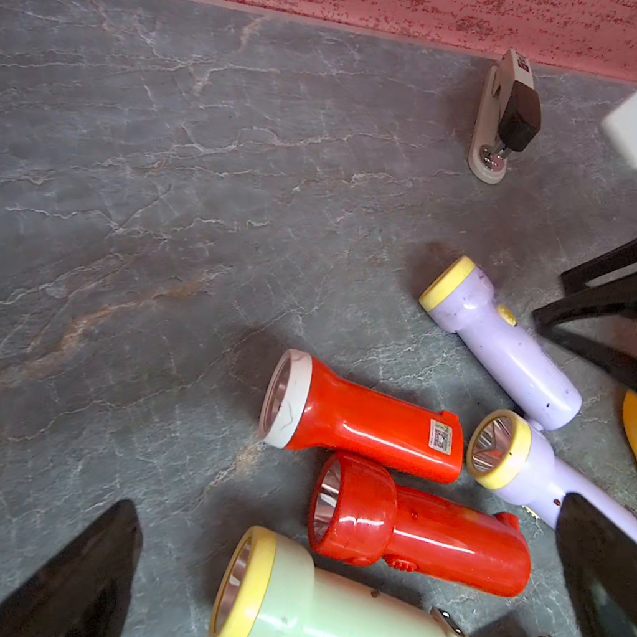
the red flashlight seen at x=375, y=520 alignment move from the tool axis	right 1.3 cm, then down 10.1 cm
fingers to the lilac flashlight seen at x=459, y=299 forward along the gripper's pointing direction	18.1 cm
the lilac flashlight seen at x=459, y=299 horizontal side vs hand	right
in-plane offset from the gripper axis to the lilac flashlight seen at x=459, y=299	right 7.3 cm, then down 4.9 cm
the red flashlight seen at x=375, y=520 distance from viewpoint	20.3 cm
